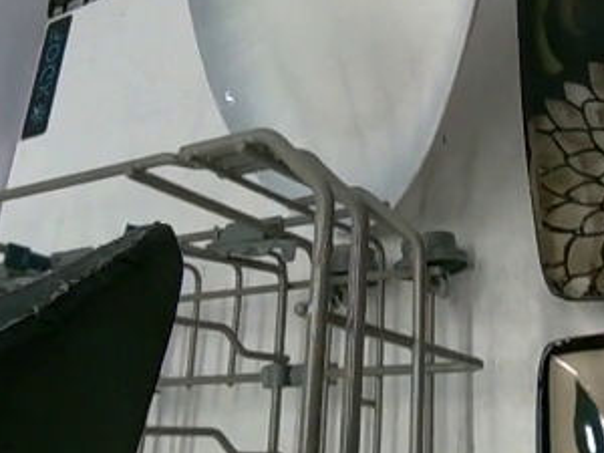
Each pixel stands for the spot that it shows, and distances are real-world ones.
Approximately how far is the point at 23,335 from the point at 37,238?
1.758 feet

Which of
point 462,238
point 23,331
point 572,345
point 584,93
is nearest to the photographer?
point 23,331

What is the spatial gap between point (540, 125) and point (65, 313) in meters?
0.279

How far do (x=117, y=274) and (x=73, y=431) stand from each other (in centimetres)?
2.5

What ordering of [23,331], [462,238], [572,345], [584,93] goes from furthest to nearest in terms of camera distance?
[462,238] → [584,93] → [572,345] → [23,331]

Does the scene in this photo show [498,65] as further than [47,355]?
Yes

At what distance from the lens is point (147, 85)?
58.8 cm

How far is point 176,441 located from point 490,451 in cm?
18.8

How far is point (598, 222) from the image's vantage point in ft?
1.072

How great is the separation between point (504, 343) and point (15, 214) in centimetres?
42.9

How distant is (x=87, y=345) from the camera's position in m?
0.120

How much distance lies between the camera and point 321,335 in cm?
23.3

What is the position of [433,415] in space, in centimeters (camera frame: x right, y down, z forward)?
(6.2, 8.7, 36.8)

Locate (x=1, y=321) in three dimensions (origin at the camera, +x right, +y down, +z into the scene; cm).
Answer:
(-3.7, 1.1, 10.5)

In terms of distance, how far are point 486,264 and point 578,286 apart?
64 mm

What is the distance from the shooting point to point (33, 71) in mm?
701

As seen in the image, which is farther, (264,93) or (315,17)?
(264,93)

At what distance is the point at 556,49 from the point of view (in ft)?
1.177

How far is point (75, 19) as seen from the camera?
2.242 feet

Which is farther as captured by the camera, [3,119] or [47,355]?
[3,119]

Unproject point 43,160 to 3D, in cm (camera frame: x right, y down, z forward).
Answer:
(-19.8, -5.3, 64.6)

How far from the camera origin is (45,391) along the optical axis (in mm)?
109

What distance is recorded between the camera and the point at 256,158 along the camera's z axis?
275 millimetres
